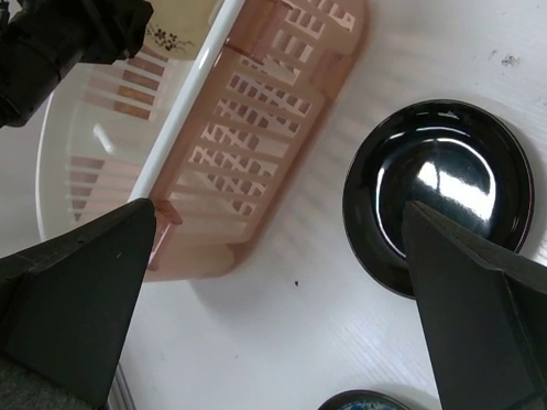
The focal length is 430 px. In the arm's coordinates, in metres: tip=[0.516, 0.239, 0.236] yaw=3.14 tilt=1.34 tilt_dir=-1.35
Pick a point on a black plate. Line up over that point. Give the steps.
Black plate: pixel (449, 190)
Spot straight below the gripper: (494, 266)
Error right in the picture: about -0.020 m
Error up in the picture: about 0.056 m
Picture right, in the arm's axes = (cos(yaw), sin(yaw)) = (cos(3.14), sin(3.14)) = (-1.000, 0.002)
Picture up, in the arm's axes = (-sin(yaw), cos(yaw)) = (-0.002, -1.000)
Move = error right * picture right + error up * picture up = -0.020 * (-1.000, 0.002) + 0.056 * (-0.002, -1.000) = (0.020, -0.056) m
Target = tip + move = (0.516, 0.239) + (0.020, -0.056) = (0.536, 0.183) m
Distance to move = sqrt(0.020^2 + (-0.056)^2) = 0.059 m
Lined up before moving (within 0.02 m)? 0.059 >= 0.02, so no
